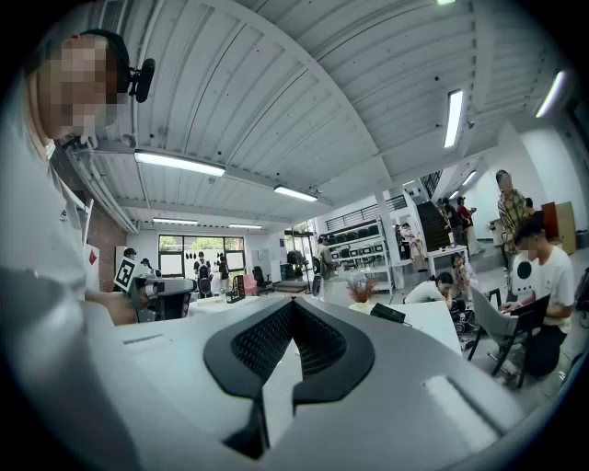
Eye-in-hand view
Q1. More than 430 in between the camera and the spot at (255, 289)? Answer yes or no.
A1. No.

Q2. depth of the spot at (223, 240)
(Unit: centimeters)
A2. ~570.9 cm.

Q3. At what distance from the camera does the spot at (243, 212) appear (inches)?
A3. ~168.4 in.

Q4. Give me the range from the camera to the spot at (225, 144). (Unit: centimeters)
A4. ~172.1 cm.

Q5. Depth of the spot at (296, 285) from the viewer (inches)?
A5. ~198.4 in.

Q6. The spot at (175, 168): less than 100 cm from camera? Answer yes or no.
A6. No.

